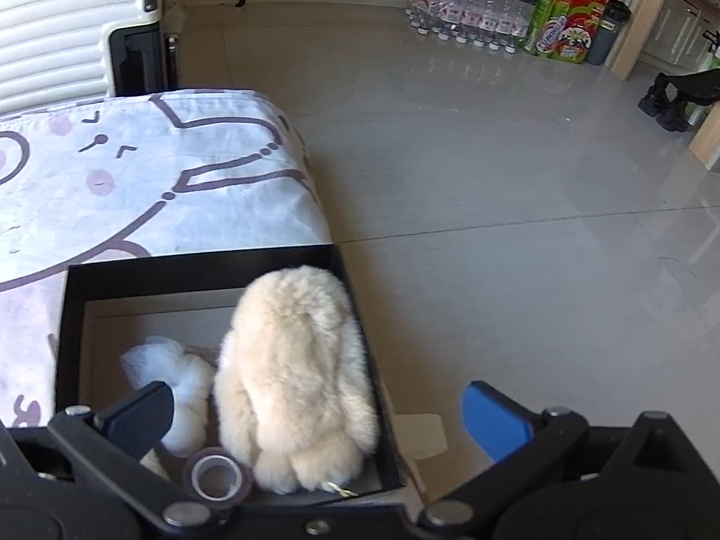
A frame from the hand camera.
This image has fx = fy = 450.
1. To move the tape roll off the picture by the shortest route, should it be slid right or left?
left
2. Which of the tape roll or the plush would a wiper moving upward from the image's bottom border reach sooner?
the tape roll
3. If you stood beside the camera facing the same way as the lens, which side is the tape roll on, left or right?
left
